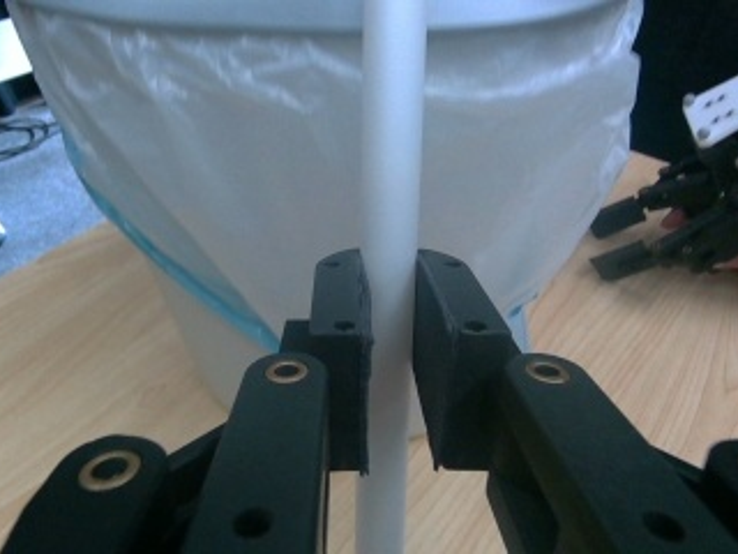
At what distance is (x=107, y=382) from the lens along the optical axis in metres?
0.328

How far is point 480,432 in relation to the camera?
82mm

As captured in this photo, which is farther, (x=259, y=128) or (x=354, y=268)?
(x=259, y=128)

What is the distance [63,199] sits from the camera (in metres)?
1.427

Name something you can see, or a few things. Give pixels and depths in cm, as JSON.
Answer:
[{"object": "bin wall", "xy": [199, 174], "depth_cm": 14.3}, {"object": "tube", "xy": [390, 174], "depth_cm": 9.9}]

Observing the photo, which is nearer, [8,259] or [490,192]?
[490,192]

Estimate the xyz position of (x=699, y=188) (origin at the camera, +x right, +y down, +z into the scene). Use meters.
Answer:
(0.239, -0.064, 0.374)

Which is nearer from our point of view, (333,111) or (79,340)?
(333,111)

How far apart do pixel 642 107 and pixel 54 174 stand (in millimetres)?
1687

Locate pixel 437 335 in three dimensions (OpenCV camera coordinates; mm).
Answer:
(12, 10, 87)

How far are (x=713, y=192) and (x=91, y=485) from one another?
0.426 metres

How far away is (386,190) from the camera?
0.326 ft

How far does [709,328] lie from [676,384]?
0.204 feet

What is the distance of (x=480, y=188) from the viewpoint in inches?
6.15

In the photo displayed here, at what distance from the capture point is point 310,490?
2.07 inches

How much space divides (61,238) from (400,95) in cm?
148.6

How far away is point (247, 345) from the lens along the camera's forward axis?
234mm

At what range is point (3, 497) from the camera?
0.273 m
